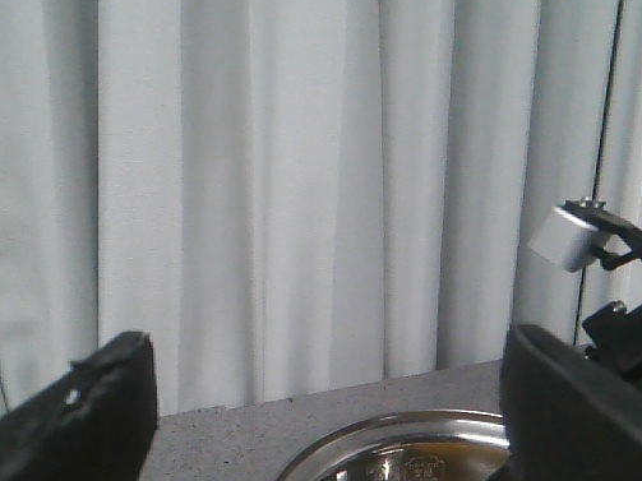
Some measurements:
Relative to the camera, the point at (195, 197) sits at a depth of 61.3 cm.
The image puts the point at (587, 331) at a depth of 30.1 cm.
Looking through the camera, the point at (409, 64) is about 68.3 cm away.
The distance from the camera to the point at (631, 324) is 28.1 cm.
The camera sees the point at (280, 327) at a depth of 70.3 cm.
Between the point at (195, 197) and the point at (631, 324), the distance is 42.8 cm.
